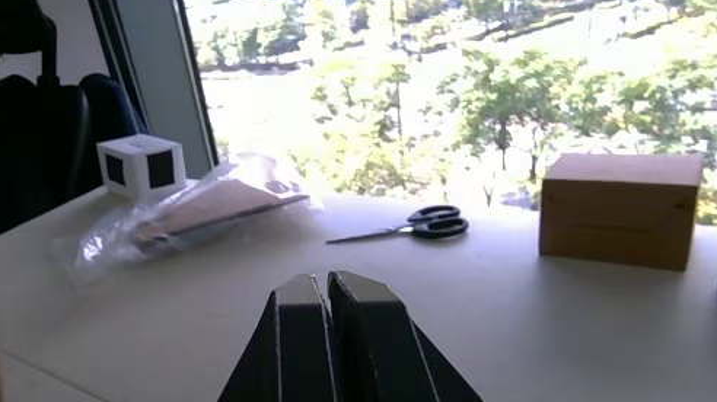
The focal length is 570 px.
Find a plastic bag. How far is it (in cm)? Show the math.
Position in the image: (254, 185)
Endpoints: (76, 255), (296, 173)
Apparent size = √((296 - 76)² + (255 - 173)²) = 235 px
Actual size ≈ 26.8 cm
Distance = focal length × actual size / apparent size = 570 × 26.8 / 235 = 65.0 cm
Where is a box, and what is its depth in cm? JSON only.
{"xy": [646, 209], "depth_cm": 41.3}
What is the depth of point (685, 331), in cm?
35.9
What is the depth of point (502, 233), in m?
0.521
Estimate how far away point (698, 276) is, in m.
0.411
